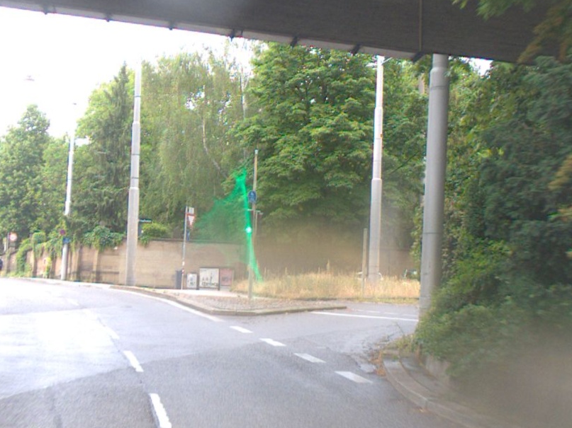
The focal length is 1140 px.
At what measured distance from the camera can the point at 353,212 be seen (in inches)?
2399

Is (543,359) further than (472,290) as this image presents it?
No

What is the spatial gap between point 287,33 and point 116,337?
7025 mm

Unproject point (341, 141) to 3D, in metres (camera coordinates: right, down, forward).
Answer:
(2.85, -3.62, 60.54)

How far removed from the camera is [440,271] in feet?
76.5

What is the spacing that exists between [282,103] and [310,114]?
78.1 inches

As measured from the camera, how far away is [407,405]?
45.3ft

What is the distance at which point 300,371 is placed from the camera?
17275mm

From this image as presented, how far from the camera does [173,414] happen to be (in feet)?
40.7

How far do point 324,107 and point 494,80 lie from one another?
123 feet

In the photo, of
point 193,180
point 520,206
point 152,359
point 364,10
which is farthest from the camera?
point 193,180

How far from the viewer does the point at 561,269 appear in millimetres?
13771

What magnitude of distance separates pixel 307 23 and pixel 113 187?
52932mm

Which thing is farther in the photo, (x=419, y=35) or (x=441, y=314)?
(x=441, y=314)

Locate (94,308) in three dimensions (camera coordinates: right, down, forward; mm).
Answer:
(-5052, 2379, 29915)

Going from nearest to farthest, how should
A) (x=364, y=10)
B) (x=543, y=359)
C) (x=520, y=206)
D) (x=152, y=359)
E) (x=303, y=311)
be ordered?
1. (x=543, y=359)
2. (x=520, y=206)
3. (x=364, y=10)
4. (x=152, y=359)
5. (x=303, y=311)

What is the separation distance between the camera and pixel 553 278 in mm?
13776

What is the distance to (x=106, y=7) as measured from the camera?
57.5 ft

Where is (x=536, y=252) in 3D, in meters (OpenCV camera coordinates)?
(2.88, 0.43, 13.38)

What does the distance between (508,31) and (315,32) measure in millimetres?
2900

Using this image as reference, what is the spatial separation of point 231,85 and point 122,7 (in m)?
53.2

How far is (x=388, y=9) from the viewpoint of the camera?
54.5 ft

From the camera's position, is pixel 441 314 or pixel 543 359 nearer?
pixel 543 359
